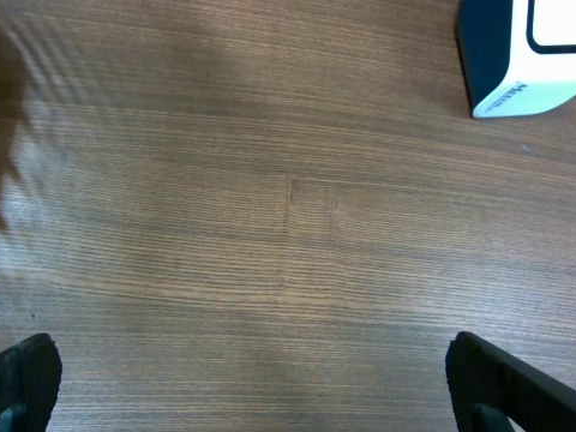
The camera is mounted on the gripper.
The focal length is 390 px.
<question>Need to align with the white barcode scanner: what's my horizontal and vertical correction?
A: right: 20.2 cm; up: 6.3 cm B: right: 20.2 cm; down: 6.3 cm C: left: 20.2 cm; up: 6.3 cm D: left: 20.2 cm; down: 6.3 cm</question>
<answer>A</answer>
<question>how far forward must the claw go to be level with the white barcode scanner
A: 11.7 cm B: 33.3 cm C: 23.5 cm D: 16.6 cm</question>
<answer>C</answer>
